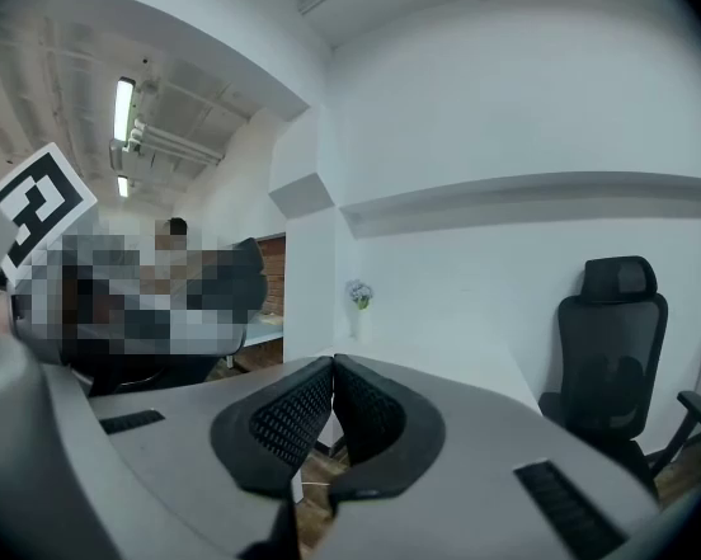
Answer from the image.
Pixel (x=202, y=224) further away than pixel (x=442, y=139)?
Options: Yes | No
Yes
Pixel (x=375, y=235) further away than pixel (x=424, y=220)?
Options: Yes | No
Yes
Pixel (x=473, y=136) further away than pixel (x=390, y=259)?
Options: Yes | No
No
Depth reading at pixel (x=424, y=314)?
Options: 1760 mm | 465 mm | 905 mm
905 mm
